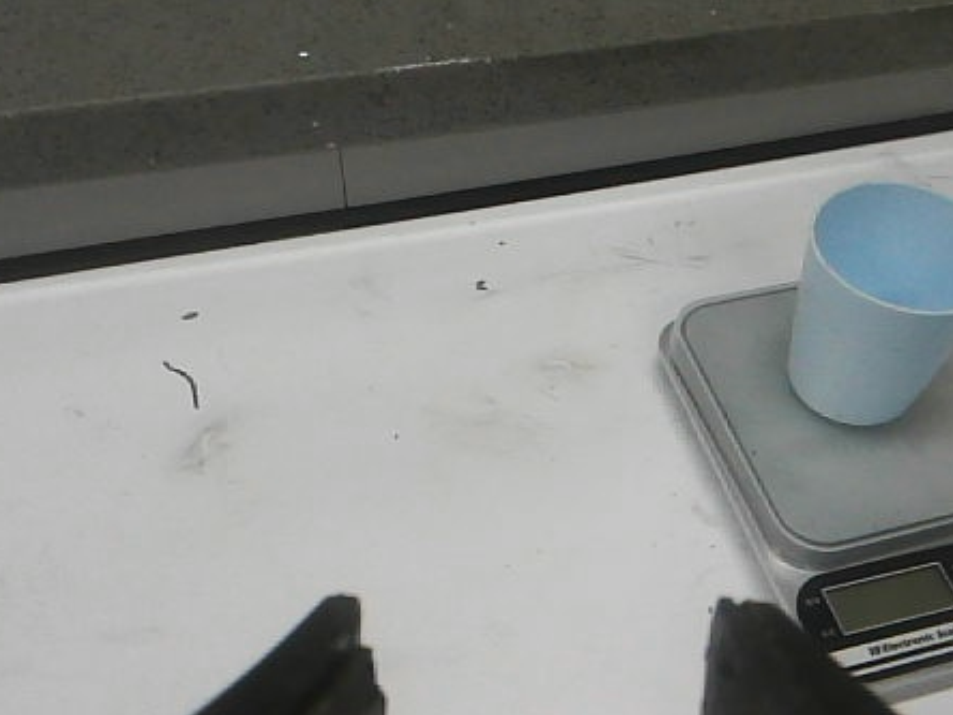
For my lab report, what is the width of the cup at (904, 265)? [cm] 7 cm
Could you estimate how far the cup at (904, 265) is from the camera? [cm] 45 cm
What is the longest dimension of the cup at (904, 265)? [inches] 4 in
